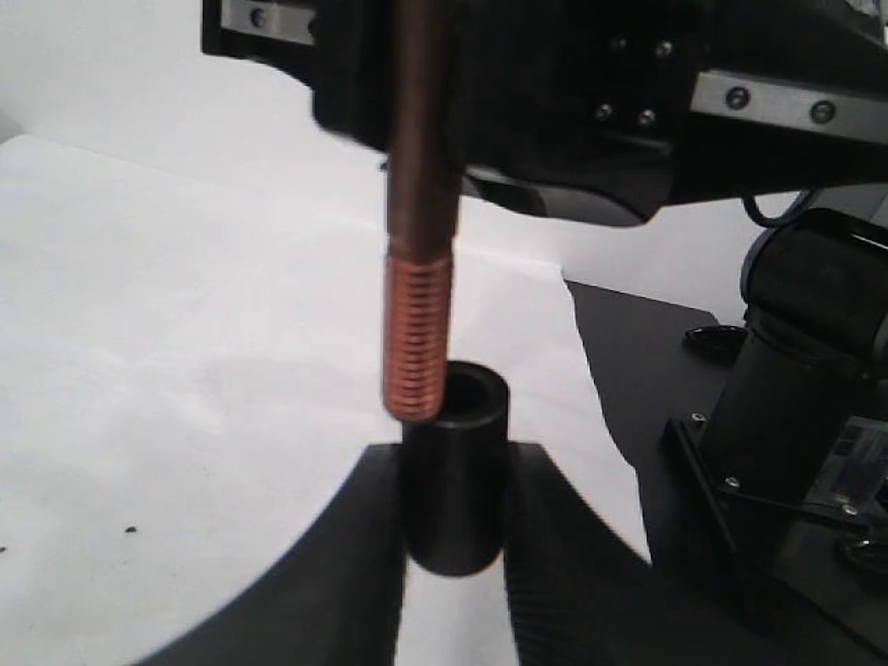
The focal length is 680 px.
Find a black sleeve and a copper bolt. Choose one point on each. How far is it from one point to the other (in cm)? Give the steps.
Black sleeve: pixel (454, 458), depth ≈ 10.4 cm
Copper bolt: pixel (416, 249), depth ≈ 8.5 cm
Gap across the image ≈ 3.1 cm
Depth gap = 10.4 − 8.5 = 1.9 cm
Total distance = √(gap across the image² + depth gap²) = √(3.1² + 1.9²) = 3.6 cm
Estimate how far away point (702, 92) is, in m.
0.12
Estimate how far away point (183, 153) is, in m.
0.69
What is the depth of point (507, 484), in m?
0.11
